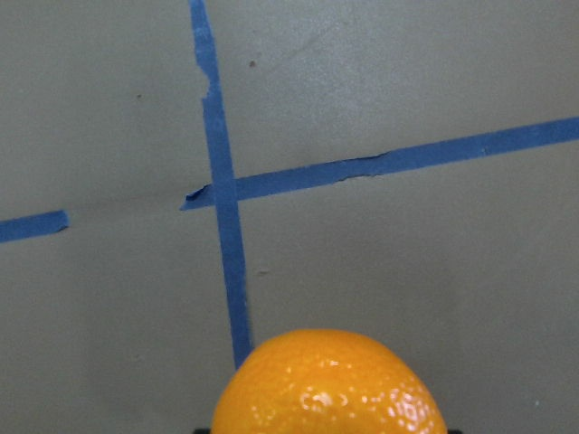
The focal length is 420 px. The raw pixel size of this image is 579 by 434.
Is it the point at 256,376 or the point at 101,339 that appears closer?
the point at 256,376

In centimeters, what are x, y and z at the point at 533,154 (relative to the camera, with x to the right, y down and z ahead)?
(10.4, -2.6, 17.8)

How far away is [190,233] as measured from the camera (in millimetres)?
184

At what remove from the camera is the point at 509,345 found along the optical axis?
0.548ft

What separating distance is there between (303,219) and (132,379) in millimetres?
99

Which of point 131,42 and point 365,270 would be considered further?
point 131,42

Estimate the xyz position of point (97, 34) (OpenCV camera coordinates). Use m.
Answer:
(-0.094, -0.088, 0.204)

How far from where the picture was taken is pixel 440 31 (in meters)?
0.191

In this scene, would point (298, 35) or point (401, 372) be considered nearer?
point (401, 372)

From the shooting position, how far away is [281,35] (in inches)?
7.71

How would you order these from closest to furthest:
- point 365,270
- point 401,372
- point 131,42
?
point 401,372 < point 365,270 < point 131,42

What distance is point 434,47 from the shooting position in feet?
0.621

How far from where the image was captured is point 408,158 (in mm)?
182

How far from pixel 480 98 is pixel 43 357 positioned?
0.730 feet

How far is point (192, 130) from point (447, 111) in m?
0.115

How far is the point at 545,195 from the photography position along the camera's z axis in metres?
0.175

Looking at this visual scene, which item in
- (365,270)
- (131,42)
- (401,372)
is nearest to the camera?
(401,372)

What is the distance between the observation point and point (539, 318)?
0.168m

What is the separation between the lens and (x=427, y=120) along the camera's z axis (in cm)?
18.4

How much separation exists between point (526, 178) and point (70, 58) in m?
0.217

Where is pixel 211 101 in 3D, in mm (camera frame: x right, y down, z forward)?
(-37, -53, 193)

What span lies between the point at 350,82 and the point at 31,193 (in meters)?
0.156

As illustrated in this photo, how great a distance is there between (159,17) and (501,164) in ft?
0.565
